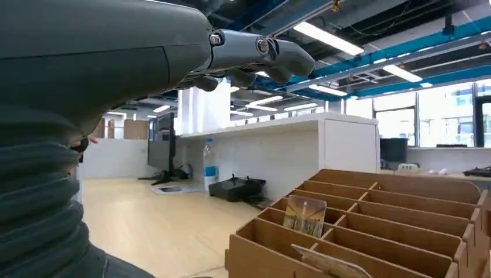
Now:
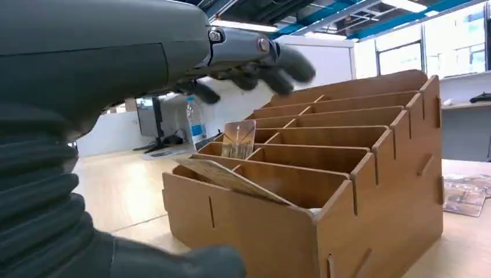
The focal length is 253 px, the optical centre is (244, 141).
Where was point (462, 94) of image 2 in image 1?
[454, 165]
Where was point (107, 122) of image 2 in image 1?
[116, 146]
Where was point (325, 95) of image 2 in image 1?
[378, 183]
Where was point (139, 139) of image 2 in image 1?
[145, 169]
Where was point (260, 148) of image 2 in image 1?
[332, 229]
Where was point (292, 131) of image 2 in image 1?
[359, 218]
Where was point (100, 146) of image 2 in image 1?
[104, 170]
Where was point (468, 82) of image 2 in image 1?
[460, 155]
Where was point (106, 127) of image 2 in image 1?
[113, 151]
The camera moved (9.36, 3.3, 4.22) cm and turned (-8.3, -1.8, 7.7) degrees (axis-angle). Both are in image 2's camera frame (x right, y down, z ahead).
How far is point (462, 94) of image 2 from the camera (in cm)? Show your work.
Match in image 1: (454, 165)
Lens distortion: small
Corrected for the turn = (454, 165) rotated by (8.3, 1.8, -7.7) degrees = (468, 99)
Disparity in x = 468 - 462 = 6 px, too small to triangulate
Depth by eye ≈ 221.0 cm
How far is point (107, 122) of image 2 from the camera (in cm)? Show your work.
Match in image 1: (116, 146)
Lens distortion: small
Corrected for the turn = (116, 146) rotated by (8.3, 1.8, -7.7) degrees = (125, 126)
Disparity in x = 125 - 107 = 18 px
Pixels from centre = 125 - 244 = -119 px
Depth = (focal length · move right - pixels from centre · move ahead) / disparity = (253 · 9.36 - (-119) · 4.22) / 18 = (2368.08 - (-502.18)) / 18 = 2870.26 / 18 = 159.5 cm
